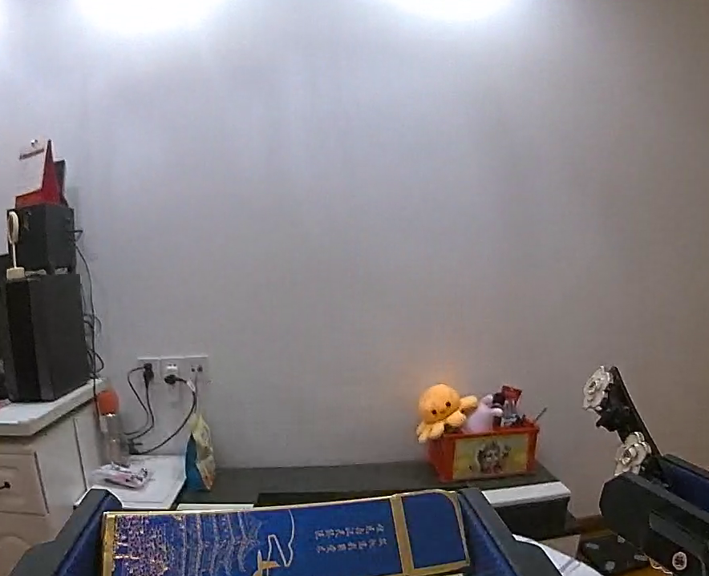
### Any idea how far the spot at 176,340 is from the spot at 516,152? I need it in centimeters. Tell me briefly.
From the spot at 176,340 to the spot at 516,152 it is 131.4 centimeters.

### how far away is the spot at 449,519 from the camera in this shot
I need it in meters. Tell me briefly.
The range from the camera to the spot at 449,519 is 0.095 meters.

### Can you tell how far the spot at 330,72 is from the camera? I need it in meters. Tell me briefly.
In this image, the depth of the spot at 330,72 is roughly 1.562 meters.

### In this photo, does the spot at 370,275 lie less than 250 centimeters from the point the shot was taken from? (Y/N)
Y

